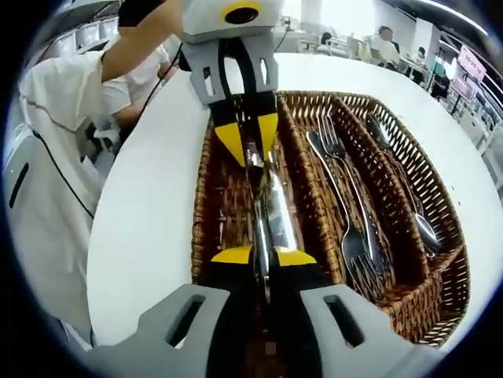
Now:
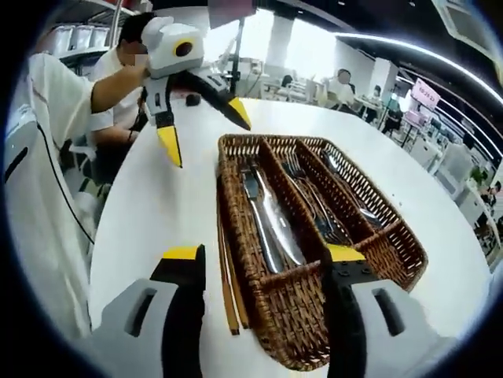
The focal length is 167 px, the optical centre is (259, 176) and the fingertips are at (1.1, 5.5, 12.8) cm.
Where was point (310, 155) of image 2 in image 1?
[353, 121]
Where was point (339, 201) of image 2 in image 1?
[391, 202]
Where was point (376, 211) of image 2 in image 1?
[435, 221]
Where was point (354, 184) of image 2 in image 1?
[412, 171]
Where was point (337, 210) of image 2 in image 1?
[385, 217]
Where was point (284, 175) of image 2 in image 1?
[305, 154]
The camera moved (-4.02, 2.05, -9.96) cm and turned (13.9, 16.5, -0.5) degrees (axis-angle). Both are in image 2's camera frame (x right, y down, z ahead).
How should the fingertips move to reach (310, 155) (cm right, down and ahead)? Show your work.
Same point in image 1: (353, 121)
Lens distortion: too large to triangulate
Estimated depth: about 30.9 cm
Right of the camera: about 9.9 cm
Down from the camera: about -4.0 cm
Offset = (right, down, depth) - fingertips = (9.9, -4.0, 30.9) - (1.1, 5.5, 12.8) = (8.8, -9.5, 18.1) cm
If I closed now, would that point be between the fingertips? no
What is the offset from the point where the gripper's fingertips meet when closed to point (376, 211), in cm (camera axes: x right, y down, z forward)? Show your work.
Same point in image 1: (435, 221)
Lens distortion: too large to triangulate
Estimated depth: about 24.4 cm
Right of the camera: about 21.1 cm
Down from the camera: about 6.4 cm
Offset = (right, down, depth) - fingertips = (21.1, 6.4, 24.4) - (1.1, 5.5, 12.8) = (20.0, 0.9, 11.6) cm
If I closed now, would that point be between the fingertips? no
